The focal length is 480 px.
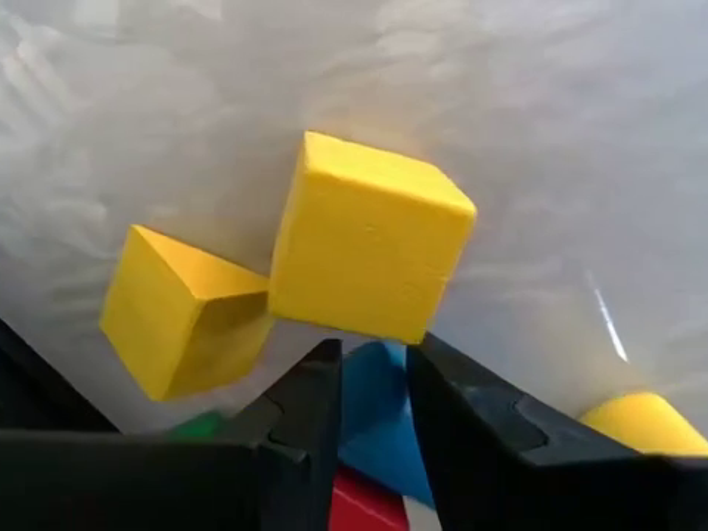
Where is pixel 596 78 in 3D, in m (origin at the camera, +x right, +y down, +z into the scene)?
(0.051, -0.039, 0.104)

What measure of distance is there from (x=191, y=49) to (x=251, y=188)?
3.1cm

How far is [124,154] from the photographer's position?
101 mm

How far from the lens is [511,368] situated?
139 mm

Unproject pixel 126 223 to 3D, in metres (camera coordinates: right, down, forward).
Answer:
(-0.053, -0.010, 0.108)

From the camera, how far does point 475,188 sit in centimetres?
11.2

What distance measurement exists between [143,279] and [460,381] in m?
0.070

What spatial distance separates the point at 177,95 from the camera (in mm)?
96

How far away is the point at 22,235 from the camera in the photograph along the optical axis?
0.106 meters

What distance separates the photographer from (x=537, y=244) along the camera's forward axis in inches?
4.76

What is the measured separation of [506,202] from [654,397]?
0.081 metres

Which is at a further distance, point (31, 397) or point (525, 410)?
point (31, 397)

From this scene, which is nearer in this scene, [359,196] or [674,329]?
[359,196]

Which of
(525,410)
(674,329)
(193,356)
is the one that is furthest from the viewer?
(674,329)

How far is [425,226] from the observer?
0.077m

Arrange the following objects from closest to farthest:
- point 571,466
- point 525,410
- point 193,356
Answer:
point 571,466 < point 525,410 < point 193,356

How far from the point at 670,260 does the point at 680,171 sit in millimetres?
24

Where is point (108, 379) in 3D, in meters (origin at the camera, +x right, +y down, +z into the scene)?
(-0.068, 0.032, 0.126)

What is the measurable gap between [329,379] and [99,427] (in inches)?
3.42

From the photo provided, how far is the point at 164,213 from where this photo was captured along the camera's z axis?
10.7 centimetres

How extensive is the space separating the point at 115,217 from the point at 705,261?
147mm

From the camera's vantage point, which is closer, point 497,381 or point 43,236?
point 497,381

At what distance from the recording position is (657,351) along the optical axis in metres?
0.141
